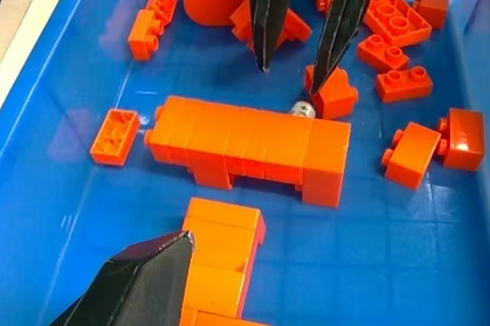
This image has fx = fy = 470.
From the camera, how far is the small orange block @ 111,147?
Its depth is about 231 millimeters.
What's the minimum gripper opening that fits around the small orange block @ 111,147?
18 millimeters
